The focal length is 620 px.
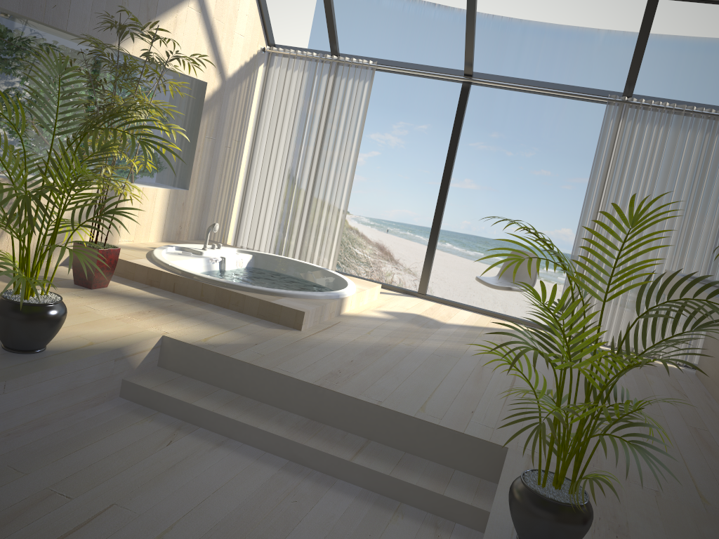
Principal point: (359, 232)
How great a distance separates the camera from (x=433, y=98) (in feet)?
51.6

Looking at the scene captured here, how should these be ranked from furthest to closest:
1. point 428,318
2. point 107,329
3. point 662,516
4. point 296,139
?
point 296,139, point 428,318, point 107,329, point 662,516

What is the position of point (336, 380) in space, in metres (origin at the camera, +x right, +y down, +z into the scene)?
(-0.12, 0.75, 3.15)

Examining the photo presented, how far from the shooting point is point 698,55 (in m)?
14.0

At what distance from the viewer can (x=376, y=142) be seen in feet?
51.6

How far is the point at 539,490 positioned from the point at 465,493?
77 cm

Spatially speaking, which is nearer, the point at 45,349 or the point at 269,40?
the point at 45,349

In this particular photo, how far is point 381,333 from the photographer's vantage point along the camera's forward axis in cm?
426

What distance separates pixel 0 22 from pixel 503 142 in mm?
13323

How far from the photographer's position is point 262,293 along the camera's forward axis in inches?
164

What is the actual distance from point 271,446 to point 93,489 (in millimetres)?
785

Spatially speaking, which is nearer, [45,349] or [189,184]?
[45,349]

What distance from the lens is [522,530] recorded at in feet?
6.26

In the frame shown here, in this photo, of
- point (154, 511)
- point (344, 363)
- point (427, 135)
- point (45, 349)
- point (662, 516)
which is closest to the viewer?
point (154, 511)

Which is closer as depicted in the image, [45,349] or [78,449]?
[78,449]

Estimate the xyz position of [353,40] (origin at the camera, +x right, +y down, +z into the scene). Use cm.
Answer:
(-15, -472, 1528)

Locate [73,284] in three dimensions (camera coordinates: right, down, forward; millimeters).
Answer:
(-1806, 331, 3924)

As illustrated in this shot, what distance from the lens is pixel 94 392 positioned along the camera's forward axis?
2879 millimetres

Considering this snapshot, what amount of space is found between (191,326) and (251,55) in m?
3.39

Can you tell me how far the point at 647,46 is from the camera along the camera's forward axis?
14.5 meters

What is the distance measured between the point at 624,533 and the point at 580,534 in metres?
0.44

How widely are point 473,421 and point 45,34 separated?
3.42 metres

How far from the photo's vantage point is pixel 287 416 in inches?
118
